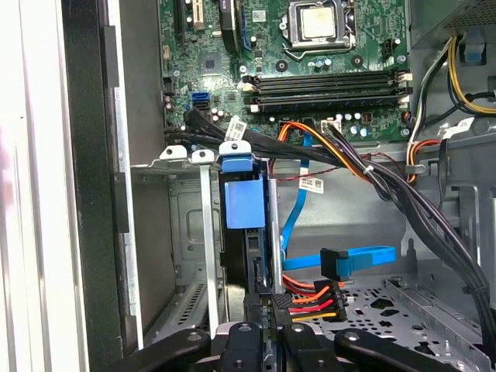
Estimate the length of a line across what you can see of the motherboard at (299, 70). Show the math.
True span: about 24.4 cm
Opposite edges: (163, 70), (408, 70)
Span in pixels = 408 - 163 = 245 px
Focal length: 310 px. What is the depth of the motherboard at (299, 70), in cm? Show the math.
Depth = focal length * true span / span in pixels = 310 * 24.4 / 245 = 30.9 cm
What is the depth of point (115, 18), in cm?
16.0
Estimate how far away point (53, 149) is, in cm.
33.7
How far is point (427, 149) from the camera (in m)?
0.273
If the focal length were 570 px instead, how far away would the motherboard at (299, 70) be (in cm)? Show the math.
Depth = focal length * true span / span in pixels = 570 * 24.4 / 245 = 56.8 cm
